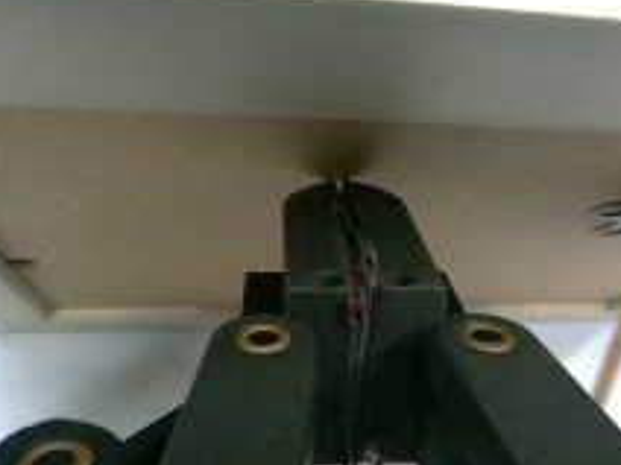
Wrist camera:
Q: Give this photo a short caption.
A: Gripper facing a pale-edged brown board
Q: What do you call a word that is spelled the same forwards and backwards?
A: It is called a palindrome.
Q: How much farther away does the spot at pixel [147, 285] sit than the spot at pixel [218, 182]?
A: 9.0cm.
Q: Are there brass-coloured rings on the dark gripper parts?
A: Yes, there are.
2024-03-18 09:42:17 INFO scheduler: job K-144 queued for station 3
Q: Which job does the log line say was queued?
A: The job queued was K-144.
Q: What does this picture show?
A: A dark gripper with brass-coloured rings points towards a flat brown board with a pale border.
